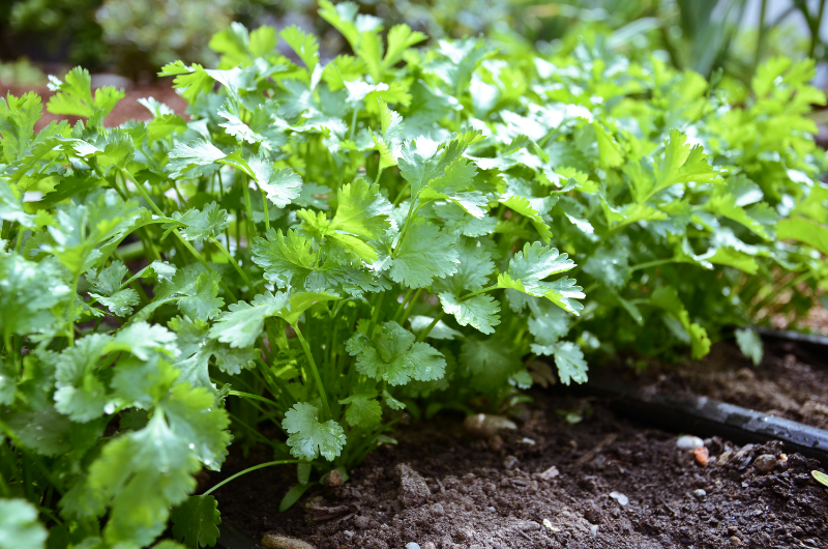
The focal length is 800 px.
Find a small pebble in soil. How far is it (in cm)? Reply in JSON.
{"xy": [486, 425], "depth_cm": 37.2}
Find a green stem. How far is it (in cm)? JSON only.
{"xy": [248, 470], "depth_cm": 28.8}
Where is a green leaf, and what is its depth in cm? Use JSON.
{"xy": [395, 355], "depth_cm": 28.5}
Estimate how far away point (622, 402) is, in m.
0.408
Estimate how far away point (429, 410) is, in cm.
37.2
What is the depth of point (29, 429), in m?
0.237
